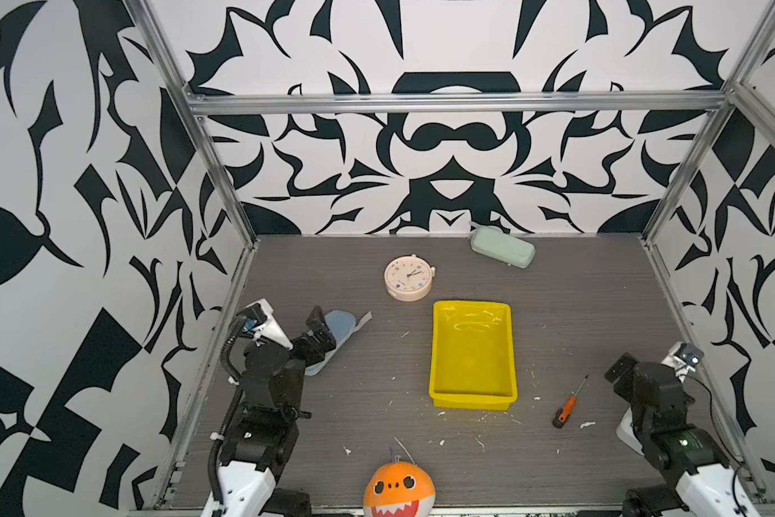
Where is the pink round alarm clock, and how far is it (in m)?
(409, 278), 1.102 m
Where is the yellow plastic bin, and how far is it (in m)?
(472, 358), 0.994 m
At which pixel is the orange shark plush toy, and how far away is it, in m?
(400, 496), 0.716 m
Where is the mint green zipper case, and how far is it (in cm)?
(518, 252), 117.4 cm
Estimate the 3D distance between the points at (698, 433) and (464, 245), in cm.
75.9
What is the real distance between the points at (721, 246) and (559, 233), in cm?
41.0
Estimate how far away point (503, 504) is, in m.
0.79
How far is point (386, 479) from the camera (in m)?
0.74
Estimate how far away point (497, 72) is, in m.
0.92
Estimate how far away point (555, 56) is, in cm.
89.3
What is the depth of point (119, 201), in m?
0.77
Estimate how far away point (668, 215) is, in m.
1.19
